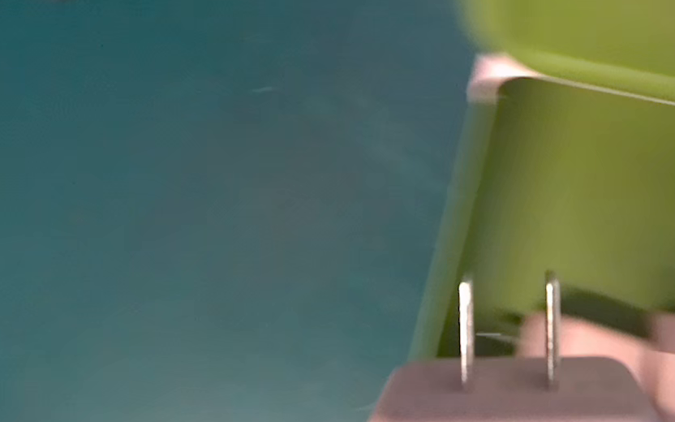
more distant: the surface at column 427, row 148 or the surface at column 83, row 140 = surface at column 83, row 140
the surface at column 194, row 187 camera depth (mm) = 372
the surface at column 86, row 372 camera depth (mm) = 352
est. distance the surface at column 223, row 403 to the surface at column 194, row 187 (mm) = 123
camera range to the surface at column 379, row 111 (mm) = 355
